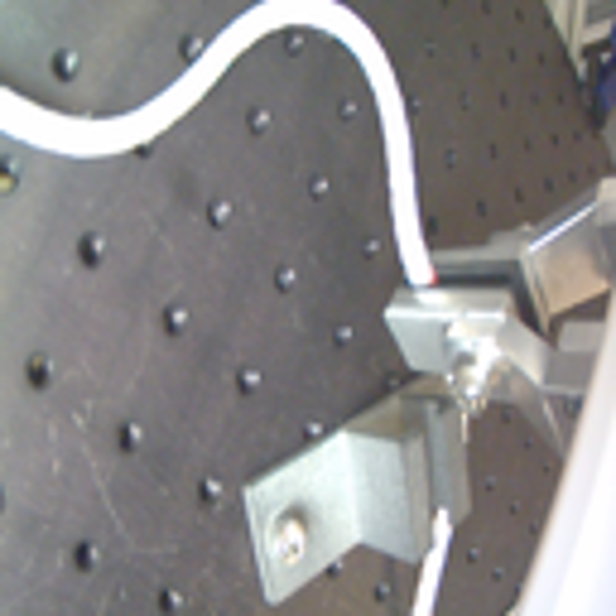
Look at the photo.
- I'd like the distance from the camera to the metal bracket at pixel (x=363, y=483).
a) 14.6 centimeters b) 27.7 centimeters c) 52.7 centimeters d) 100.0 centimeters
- a)
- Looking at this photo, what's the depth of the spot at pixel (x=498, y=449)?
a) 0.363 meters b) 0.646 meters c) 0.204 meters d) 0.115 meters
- c)
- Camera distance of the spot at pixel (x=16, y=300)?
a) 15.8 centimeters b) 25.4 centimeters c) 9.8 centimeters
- c)
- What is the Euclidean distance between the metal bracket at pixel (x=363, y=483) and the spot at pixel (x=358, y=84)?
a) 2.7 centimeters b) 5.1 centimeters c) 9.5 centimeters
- c)
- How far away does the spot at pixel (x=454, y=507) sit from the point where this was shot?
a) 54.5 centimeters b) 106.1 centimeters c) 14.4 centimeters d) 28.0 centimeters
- c)
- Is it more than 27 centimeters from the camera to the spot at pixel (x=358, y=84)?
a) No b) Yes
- a)
